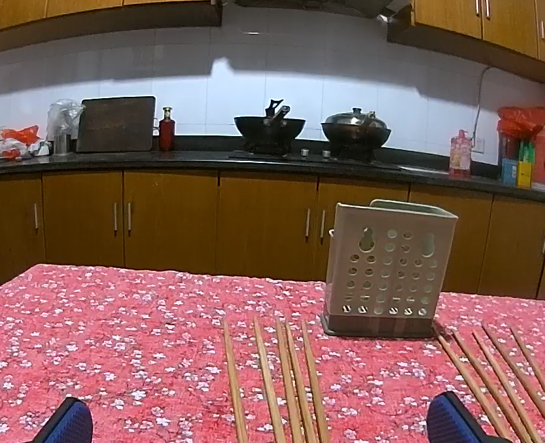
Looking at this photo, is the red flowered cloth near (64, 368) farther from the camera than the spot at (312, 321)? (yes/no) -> No
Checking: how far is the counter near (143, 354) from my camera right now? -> 35.3 centimetres
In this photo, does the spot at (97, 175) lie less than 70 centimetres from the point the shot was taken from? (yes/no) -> No
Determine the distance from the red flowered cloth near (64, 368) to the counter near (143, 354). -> 7.8 centimetres
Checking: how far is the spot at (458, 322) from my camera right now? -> 48.2 centimetres
